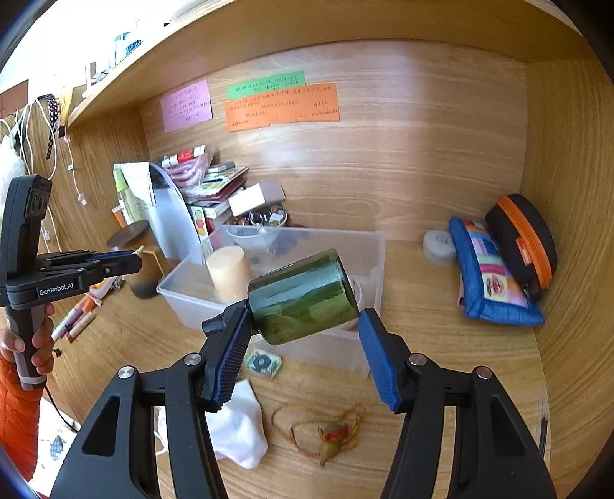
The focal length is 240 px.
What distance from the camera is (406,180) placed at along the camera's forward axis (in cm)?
34.1

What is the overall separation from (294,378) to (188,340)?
15.3cm

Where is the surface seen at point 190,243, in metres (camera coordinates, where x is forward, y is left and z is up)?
(0.402, 0.208, 0.022)

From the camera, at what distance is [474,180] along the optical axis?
0.292 m

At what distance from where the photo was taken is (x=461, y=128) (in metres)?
0.258

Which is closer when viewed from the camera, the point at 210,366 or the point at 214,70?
the point at 210,366

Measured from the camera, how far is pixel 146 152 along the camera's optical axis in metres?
0.456

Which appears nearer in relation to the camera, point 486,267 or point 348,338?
point 348,338

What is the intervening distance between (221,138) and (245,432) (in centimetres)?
46.1

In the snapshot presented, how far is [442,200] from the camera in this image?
334mm

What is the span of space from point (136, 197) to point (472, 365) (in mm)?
602

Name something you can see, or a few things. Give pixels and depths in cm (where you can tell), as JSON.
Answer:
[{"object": "white cloth", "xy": [238, 426], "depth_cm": 15.1}, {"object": "small patterned tile", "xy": [263, 363], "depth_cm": 23.0}, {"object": "black-orange case", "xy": [526, 238]}, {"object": "dark green glass bottle", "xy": [303, 298]}, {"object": "blue pouch", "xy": [491, 276], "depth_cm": 21.2}]

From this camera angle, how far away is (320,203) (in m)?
0.416

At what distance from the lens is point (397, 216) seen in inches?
14.99

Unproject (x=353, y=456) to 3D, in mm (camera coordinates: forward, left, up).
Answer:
(147, -44, -175)

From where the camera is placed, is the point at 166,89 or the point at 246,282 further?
the point at 166,89

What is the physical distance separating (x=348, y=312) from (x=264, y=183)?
310 millimetres

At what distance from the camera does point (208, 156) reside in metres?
0.376
